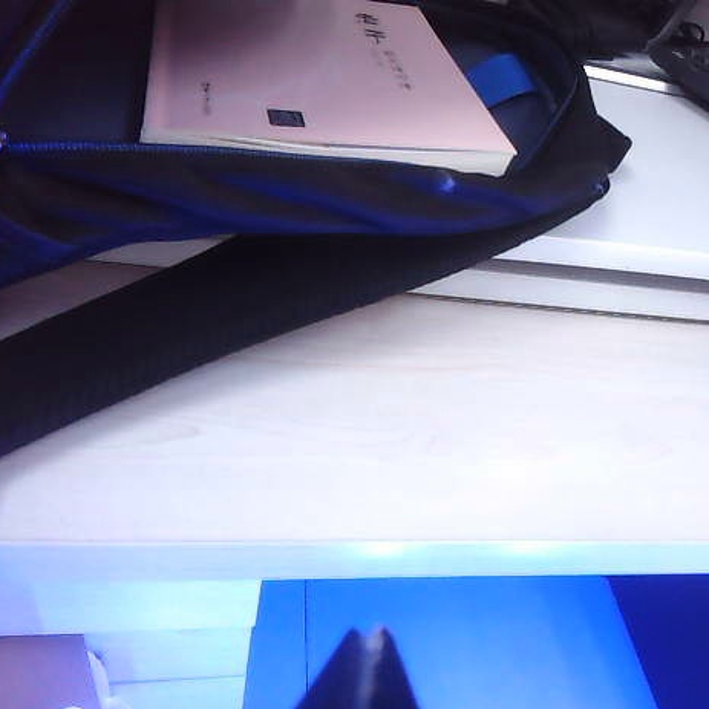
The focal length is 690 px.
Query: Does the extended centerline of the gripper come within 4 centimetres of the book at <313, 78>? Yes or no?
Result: no
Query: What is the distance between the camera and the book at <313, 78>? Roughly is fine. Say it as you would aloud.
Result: thirty-four centimetres
